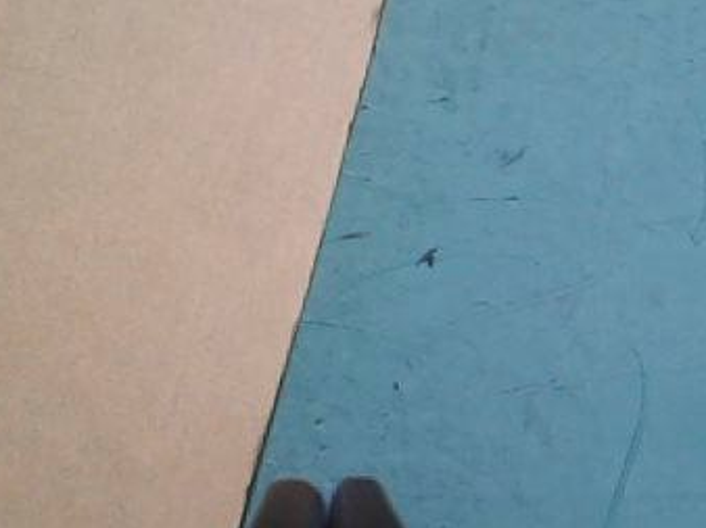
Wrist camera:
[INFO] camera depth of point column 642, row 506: 22 centimetres
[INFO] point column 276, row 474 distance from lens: 22 centimetres
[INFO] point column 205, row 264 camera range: 24 centimetres
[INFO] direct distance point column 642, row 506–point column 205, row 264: 11 centimetres
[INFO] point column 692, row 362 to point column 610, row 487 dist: 3 centimetres
